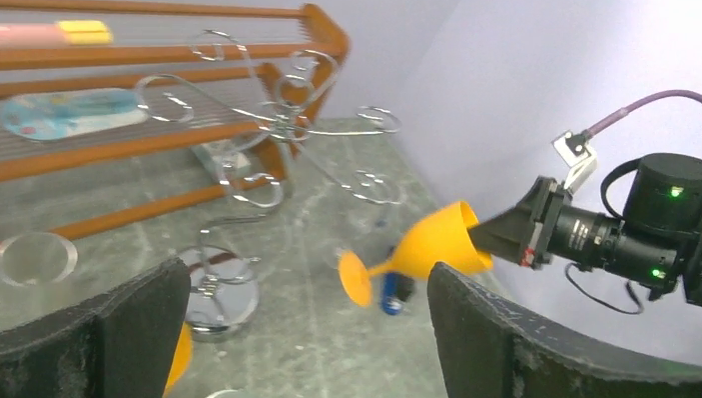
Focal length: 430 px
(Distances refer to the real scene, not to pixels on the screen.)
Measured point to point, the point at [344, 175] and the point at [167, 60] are 521 millimetres apart.
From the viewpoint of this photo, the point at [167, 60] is 438 millimetres away.
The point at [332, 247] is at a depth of 768 millimetres.
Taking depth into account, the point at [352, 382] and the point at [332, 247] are 238 millimetres apart.
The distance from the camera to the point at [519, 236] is 482 millimetres.
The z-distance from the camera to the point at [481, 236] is 506 millimetres.
